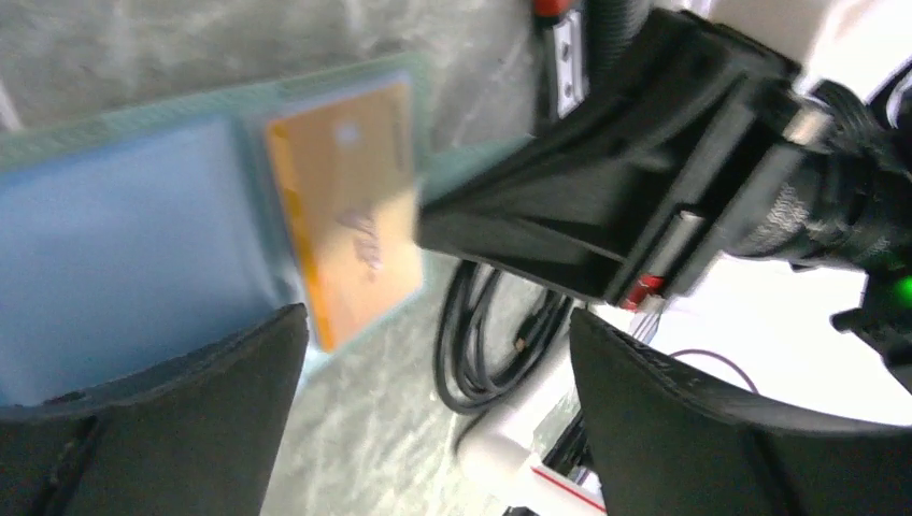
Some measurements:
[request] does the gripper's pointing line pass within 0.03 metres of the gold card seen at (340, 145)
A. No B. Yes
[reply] A
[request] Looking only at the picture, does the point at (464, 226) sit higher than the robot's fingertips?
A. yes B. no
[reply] A
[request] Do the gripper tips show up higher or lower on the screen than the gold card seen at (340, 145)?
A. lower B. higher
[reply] A
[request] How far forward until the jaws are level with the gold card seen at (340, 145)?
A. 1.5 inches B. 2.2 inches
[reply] A
